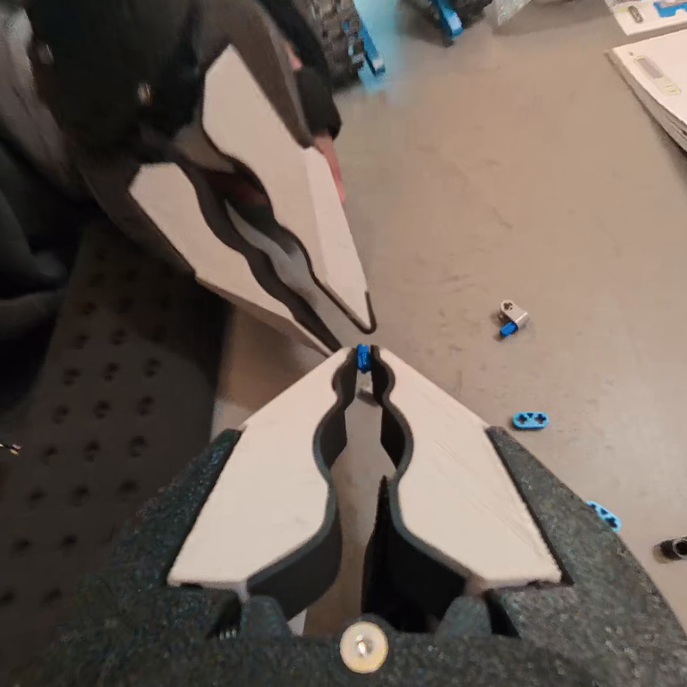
i need the depth for pixel column 158, row 478
(in mm) 183 mm
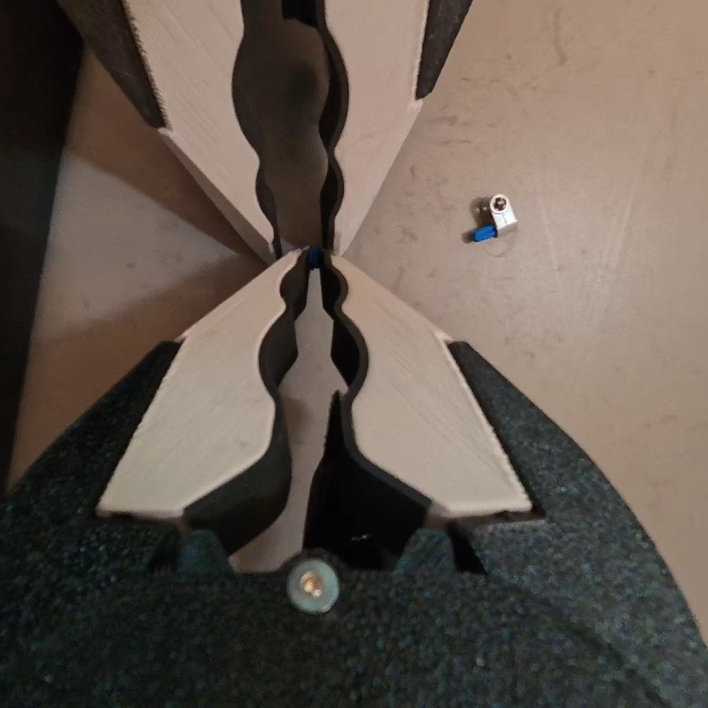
i need the depth for pixel column 446, row 548
(in mm) 63 mm
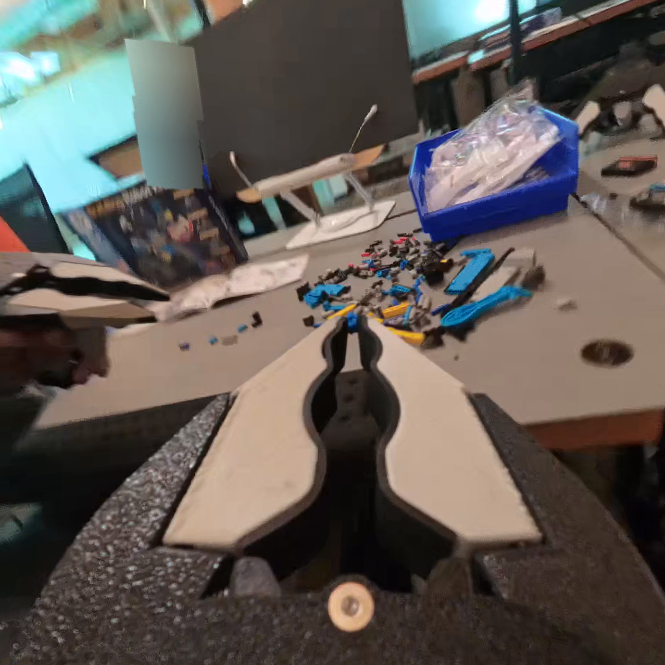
i need the depth for pixel column 154, row 3
(in mm) 3827 mm
